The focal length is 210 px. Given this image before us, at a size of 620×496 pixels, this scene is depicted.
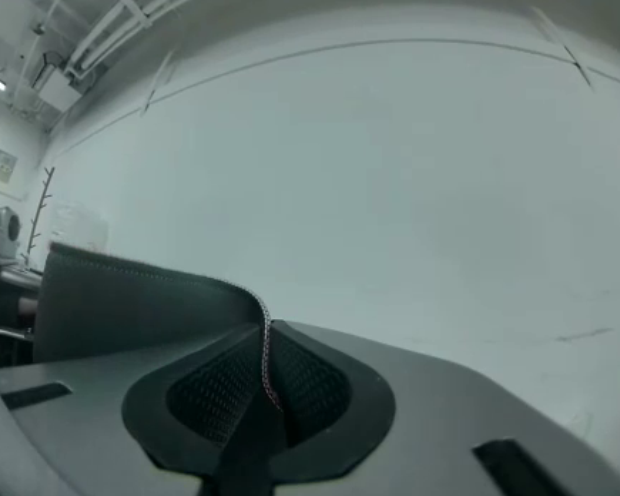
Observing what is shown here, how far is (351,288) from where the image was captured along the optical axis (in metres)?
0.548

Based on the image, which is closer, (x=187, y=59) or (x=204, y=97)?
(x=204, y=97)

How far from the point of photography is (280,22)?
82.5 cm

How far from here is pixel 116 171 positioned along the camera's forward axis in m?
0.912

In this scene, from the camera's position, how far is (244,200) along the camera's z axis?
26.12 inches

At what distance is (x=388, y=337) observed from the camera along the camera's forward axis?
19.94 inches

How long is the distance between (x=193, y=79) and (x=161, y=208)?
0.808 meters

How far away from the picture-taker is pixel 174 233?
0.716 metres

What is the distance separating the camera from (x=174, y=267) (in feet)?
2.262

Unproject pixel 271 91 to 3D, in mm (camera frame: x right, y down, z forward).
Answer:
(-139, -626, 715)

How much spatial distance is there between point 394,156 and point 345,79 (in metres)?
0.374

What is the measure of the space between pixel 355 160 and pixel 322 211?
183 mm

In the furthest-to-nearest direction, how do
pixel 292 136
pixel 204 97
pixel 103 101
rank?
1. pixel 103 101
2. pixel 204 97
3. pixel 292 136

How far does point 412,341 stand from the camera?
1.612ft

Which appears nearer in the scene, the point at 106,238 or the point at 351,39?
the point at 351,39

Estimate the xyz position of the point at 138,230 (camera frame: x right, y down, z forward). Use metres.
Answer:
(-0.756, -0.058, 0.773)

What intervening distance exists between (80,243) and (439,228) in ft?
4.927

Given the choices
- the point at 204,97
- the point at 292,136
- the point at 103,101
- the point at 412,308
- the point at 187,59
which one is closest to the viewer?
the point at 412,308

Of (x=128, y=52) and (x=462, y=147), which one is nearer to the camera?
(x=462, y=147)

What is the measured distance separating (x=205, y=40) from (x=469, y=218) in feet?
6.046

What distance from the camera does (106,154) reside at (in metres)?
0.993

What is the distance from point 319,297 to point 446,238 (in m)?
0.352

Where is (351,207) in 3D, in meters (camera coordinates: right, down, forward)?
(0.115, -0.109, 0.582)
